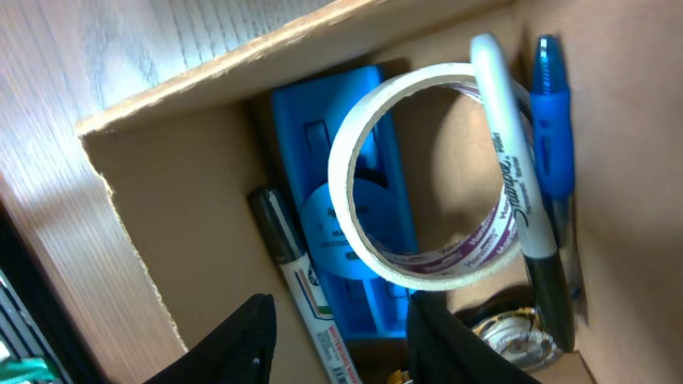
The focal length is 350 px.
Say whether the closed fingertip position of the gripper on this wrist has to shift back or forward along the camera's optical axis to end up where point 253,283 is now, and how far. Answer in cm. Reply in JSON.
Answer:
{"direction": "forward", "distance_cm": 5.9}

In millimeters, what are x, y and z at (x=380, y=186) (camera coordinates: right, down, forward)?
(19, -2, 158)

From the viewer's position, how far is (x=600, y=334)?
0.465 ft

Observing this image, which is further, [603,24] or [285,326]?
[285,326]

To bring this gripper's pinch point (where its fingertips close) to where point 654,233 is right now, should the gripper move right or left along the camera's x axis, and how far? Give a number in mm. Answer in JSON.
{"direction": "right", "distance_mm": 77}

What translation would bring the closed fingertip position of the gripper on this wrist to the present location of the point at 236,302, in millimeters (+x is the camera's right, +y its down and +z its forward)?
(-42, 11, 47)

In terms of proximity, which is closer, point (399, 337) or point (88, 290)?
point (399, 337)

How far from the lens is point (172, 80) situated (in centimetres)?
7.9

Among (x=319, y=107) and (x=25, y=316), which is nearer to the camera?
(x=319, y=107)

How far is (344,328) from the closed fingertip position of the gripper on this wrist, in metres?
0.106

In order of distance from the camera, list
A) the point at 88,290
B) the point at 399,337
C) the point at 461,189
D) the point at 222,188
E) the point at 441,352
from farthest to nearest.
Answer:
the point at 88,290
the point at 399,337
the point at 461,189
the point at 222,188
the point at 441,352

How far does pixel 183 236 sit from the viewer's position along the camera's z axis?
0.124 m

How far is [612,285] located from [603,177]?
0.041 meters

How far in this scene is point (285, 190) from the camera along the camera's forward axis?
0.610ft

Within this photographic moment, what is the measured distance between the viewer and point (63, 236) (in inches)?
10.39

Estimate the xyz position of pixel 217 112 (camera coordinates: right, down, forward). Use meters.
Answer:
(-0.055, -0.035, 0.156)

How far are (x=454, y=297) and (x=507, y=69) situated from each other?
0.409 ft

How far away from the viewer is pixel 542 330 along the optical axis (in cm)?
17.0

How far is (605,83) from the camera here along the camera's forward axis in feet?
0.283

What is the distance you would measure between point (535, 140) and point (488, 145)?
1.45 inches

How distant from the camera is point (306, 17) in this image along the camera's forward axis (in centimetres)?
6.8

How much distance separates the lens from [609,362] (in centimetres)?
13.9

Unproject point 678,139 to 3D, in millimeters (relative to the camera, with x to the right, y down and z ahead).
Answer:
(66, -10, 67)

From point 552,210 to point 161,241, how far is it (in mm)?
143

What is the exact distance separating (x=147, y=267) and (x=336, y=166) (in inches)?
2.85

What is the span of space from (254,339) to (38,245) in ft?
0.971

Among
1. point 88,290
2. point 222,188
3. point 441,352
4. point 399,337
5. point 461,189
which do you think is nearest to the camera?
point 441,352
